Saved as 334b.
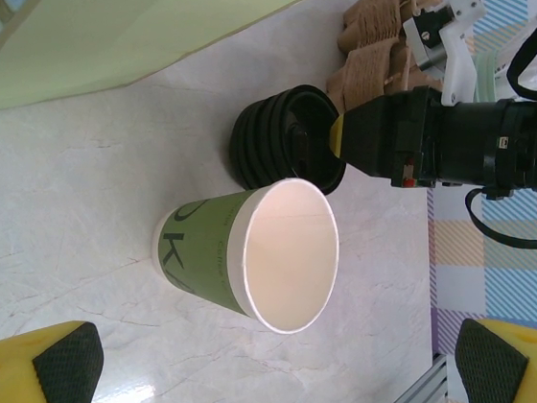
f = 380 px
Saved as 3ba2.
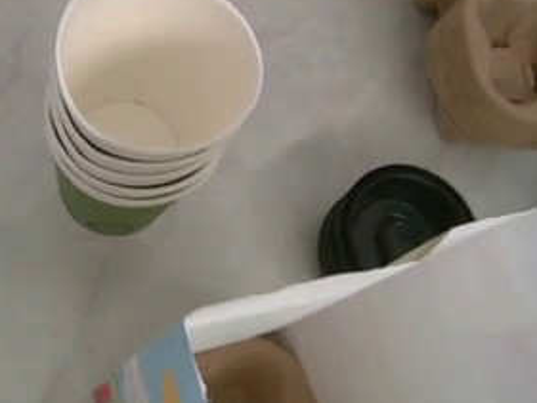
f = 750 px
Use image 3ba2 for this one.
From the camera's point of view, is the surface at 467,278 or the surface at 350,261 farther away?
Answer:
The surface at 350,261
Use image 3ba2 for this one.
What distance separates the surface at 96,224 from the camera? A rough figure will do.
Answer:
Approximately 413 mm
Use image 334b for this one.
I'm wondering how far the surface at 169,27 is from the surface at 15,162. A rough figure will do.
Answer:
Approximately 133 mm
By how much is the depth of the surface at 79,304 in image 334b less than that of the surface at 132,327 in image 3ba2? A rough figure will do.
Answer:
209 mm
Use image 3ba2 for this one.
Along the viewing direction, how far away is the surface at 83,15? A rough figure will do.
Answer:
Approximately 310 mm
